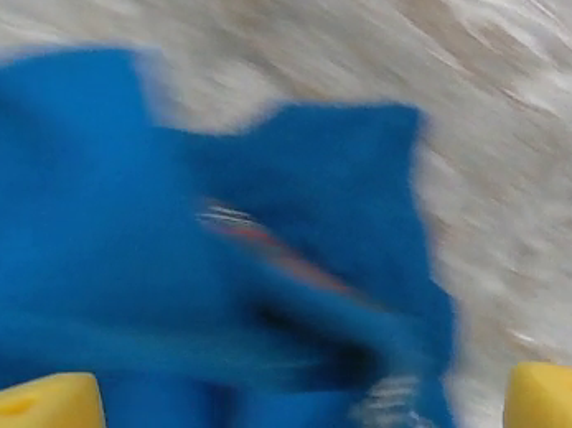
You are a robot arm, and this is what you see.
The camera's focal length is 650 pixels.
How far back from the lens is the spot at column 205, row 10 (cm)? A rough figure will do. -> around 40 cm
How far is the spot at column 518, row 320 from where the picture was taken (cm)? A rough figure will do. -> around 33 cm
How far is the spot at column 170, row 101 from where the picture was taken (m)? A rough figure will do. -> around 0.38 m
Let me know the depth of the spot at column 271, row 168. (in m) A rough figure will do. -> around 0.34 m
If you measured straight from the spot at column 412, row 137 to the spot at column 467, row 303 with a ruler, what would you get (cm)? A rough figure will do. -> around 9 cm
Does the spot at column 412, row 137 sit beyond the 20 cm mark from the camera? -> yes
